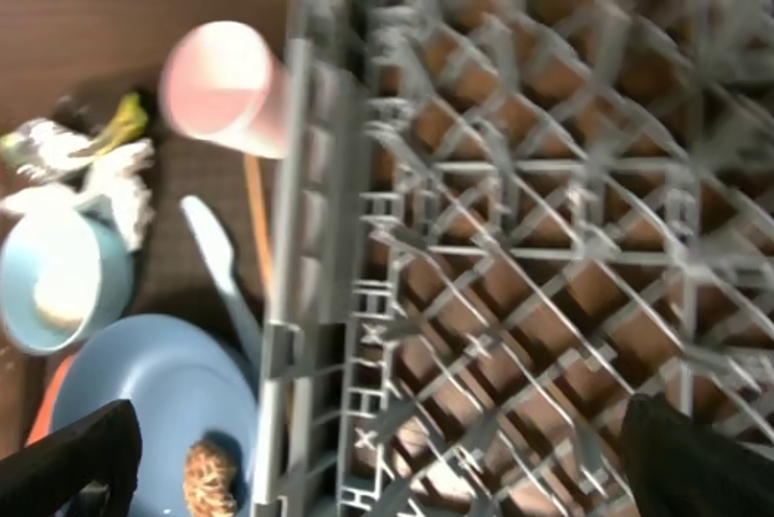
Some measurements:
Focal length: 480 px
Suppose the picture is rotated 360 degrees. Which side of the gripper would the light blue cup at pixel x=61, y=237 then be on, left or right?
left
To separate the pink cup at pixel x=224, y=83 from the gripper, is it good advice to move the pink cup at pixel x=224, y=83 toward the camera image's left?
yes
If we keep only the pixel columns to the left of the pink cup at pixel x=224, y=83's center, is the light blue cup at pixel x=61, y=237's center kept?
yes
